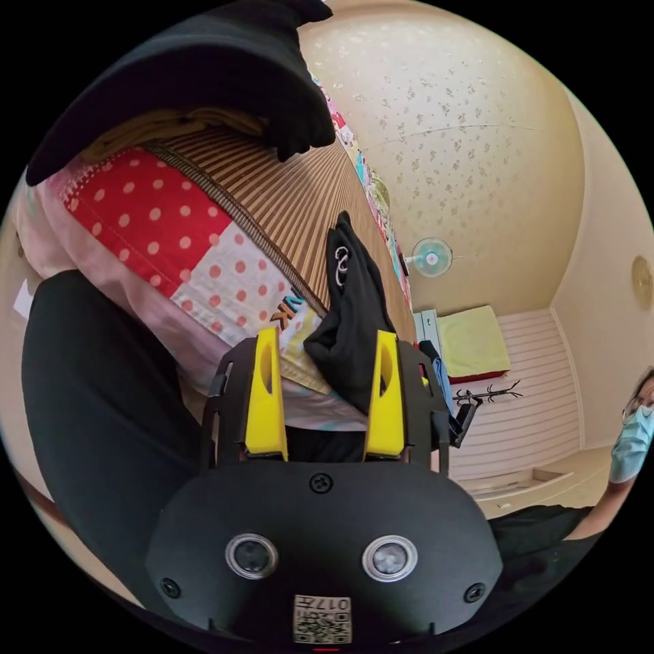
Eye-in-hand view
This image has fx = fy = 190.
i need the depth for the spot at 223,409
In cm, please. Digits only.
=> 7.1
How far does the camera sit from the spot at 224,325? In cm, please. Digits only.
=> 14.8
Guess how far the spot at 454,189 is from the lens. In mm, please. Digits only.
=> 1172
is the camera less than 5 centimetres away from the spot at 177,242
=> nope
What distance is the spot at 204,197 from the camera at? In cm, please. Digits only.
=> 10.3
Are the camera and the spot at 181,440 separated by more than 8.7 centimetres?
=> yep
